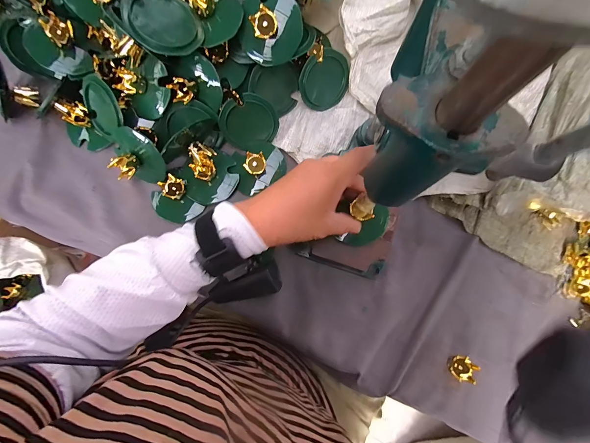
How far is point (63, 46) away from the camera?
338 mm

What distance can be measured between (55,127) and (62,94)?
0.049 meters

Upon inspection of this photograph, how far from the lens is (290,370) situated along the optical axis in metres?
0.367

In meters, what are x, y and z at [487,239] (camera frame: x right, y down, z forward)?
(0.258, 0.024, 0.373)

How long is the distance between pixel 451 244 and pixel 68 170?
531 mm

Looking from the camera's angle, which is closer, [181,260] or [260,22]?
[181,260]

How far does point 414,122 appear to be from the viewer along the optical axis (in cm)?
14.1

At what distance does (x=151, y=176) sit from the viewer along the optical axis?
0.359 metres

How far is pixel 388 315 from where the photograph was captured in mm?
346

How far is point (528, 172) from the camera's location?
0.186 meters

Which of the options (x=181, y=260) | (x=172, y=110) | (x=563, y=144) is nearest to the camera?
(x=563, y=144)

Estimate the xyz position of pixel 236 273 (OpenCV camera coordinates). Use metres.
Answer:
(-0.057, 0.051, 0.271)

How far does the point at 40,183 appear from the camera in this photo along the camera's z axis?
0.376m

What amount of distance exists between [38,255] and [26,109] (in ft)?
0.715

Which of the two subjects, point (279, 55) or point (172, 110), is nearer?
point (172, 110)

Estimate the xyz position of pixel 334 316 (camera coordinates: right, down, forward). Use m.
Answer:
(0.049, 0.116, 0.339)

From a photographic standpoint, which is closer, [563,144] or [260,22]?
[563,144]

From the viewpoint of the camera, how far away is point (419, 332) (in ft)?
1.135

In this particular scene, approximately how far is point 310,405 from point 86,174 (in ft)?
1.352

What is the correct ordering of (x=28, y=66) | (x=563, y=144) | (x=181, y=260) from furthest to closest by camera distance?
(x=28, y=66)
(x=181, y=260)
(x=563, y=144)

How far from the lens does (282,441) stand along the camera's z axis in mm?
226

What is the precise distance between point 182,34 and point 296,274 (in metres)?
0.298

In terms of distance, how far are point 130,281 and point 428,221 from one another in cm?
35.6
